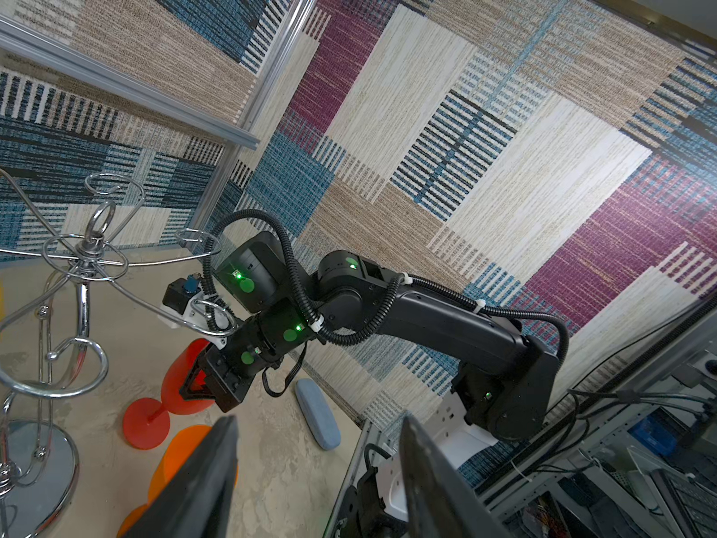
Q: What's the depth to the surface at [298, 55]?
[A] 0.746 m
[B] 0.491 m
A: A
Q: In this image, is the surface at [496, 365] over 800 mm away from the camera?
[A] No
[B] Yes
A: A
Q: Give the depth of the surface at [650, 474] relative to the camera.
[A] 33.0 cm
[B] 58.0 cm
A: B
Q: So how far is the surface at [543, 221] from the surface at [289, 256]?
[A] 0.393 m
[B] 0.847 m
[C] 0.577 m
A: C
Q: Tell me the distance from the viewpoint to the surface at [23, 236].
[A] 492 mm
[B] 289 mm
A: A
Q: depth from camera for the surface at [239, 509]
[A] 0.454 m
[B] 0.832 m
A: A
